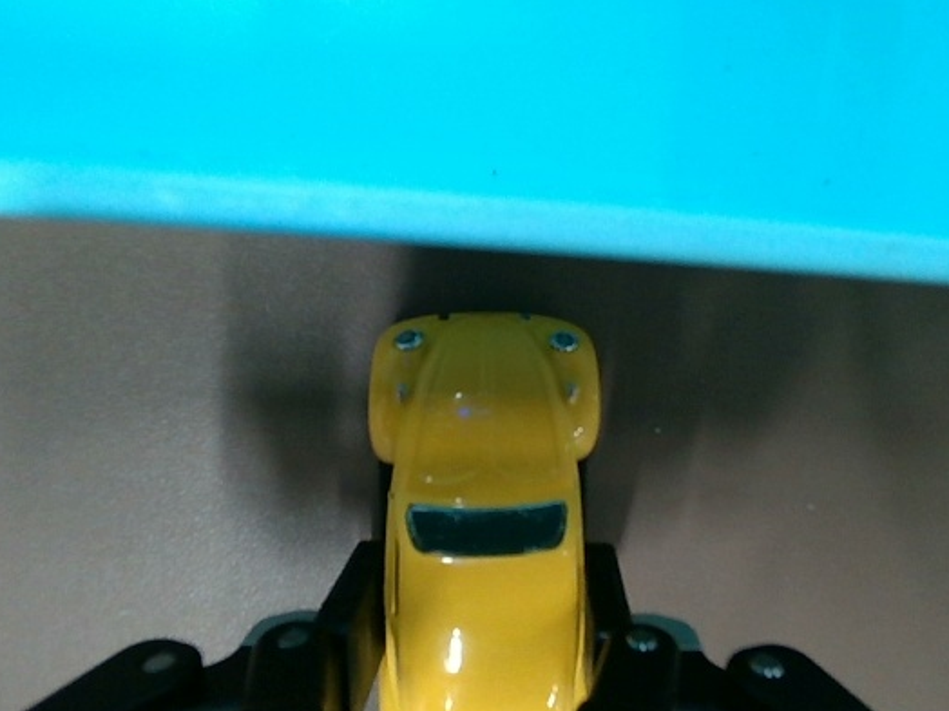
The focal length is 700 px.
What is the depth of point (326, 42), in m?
0.15
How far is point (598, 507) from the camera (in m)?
0.17
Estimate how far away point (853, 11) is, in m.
0.17
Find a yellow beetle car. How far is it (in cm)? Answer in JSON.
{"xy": [484, 398], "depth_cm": 13.7}
